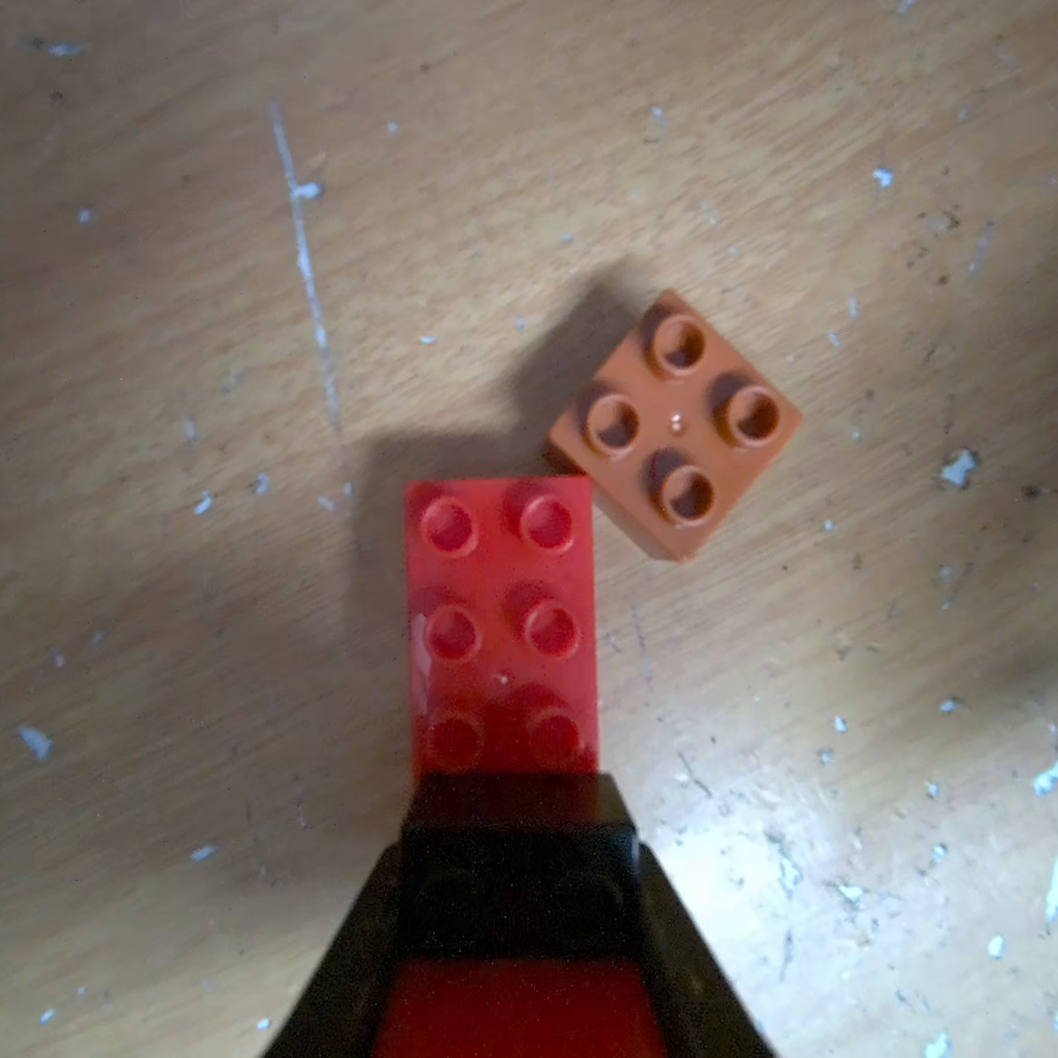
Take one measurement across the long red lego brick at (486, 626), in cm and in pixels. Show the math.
Physical span: about 3.0 cm
Opposite edges: (409, 629), (595, 624)
Span in the image = sqrt((595 - 409)^2 + (629 - 624)^2) = 186 px
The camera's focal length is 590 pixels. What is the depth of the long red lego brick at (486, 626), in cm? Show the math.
Distance = focal length * physical span / span in the image = 590 * 3.0 / 186 = 9.5 cm
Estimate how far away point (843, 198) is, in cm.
11.5
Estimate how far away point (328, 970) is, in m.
0.068
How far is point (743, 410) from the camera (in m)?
0.097
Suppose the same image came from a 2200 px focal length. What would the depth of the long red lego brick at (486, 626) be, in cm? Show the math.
Distance = focal length * physical span / span in the image = 2200 * 3.0 / 186 = 35.5 cm
